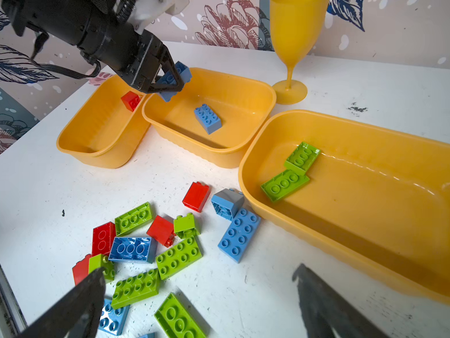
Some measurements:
### With y measured upward from the image's bottom edge, which of the small red lego at pixel <161, 229> or the small green brick at pixel <138, 287> comes first when sorting by y descending?
the small red lego

### Turn the image upside down: which of the small green brick at pixel <138, 287> or the small red lego at pixel <161, 229> would now appear lower?
the small red lego

